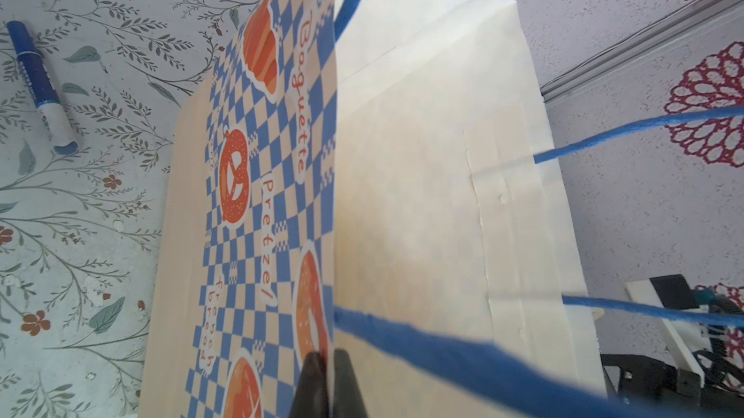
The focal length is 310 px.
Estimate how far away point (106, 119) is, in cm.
32.8
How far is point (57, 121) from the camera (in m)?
0.293
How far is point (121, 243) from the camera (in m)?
0.306
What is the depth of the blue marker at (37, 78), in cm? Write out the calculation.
Actual span ≈ 13.6 cm
Endpoints: (13, 21), (69, 153)
Span in pixels = √((69 − 13)² + (153 − 21)²) = 143 px
Depth = focal length × actual span / span in pixels = 310 × 13.6 / 143 = 29.5 cm
